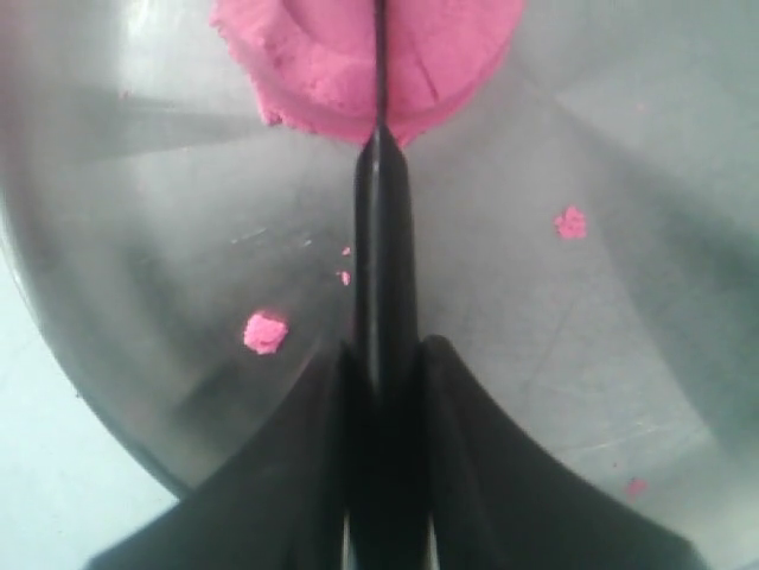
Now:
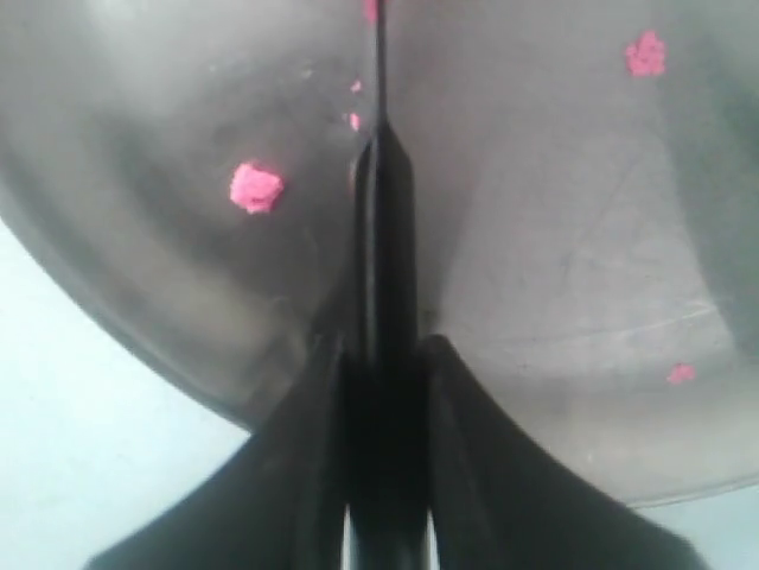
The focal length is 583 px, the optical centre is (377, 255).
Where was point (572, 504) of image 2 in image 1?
on the gripper
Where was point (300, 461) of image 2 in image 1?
on the gripper
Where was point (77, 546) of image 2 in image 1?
out of view
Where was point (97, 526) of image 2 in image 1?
out of view
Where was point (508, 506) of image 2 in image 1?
on the gripper
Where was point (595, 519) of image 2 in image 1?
on the gripper
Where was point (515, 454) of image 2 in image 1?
on the gripper
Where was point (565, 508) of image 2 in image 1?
on the gripper
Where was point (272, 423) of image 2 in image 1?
on the gripper
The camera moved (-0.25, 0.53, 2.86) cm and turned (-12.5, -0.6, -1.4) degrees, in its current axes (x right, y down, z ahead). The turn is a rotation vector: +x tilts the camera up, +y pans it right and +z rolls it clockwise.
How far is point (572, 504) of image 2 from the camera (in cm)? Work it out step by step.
Match in image 1: it moves with the camera, so can't triangulate
Depth: about 7.0 cm
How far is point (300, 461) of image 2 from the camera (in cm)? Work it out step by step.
Match in image 1: it moves with the camera, so can't triangulate
Depth: about 8.0 cm
